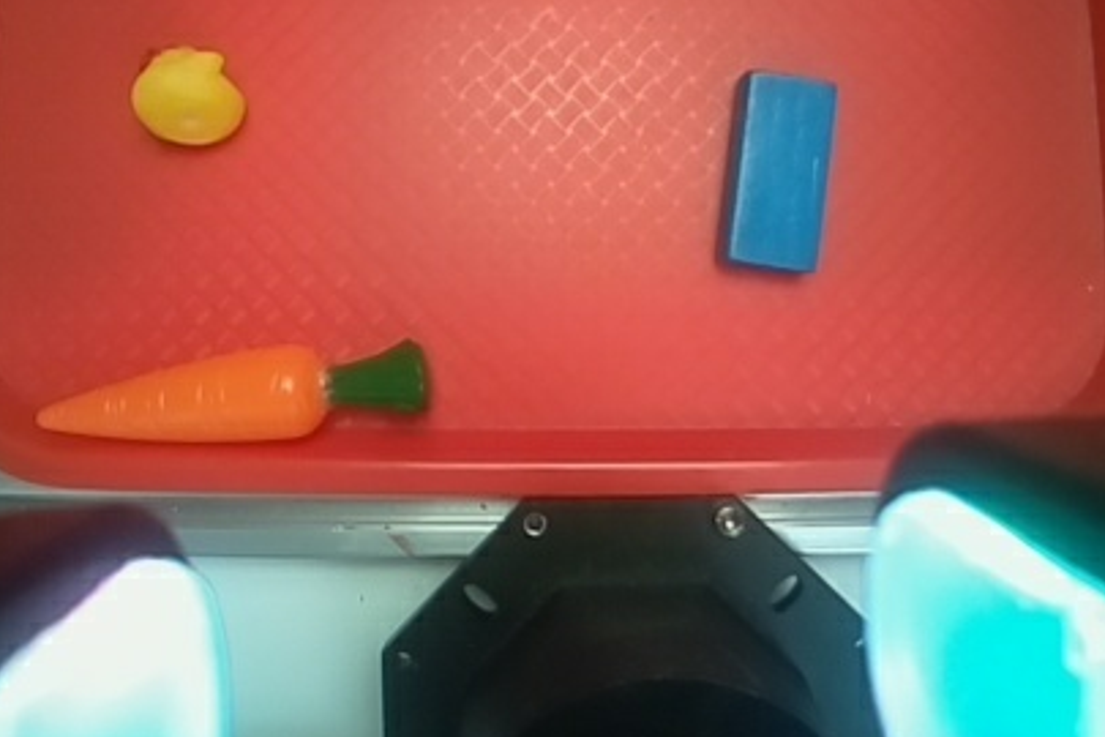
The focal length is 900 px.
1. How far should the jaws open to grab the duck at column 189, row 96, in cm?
It's about 3.4 centimetres across.
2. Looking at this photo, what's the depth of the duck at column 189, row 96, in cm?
27.5 centimetres.
